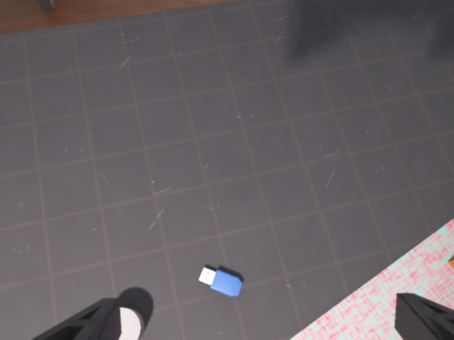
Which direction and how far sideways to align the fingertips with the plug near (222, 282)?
Estimate: 0.4 inches to the left.

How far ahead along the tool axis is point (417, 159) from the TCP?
I'd say 12.9 inches.

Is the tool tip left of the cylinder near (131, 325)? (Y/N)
N

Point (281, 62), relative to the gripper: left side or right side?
Right, judging by the image.

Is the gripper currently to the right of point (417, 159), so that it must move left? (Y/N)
N

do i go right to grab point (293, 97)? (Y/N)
Y

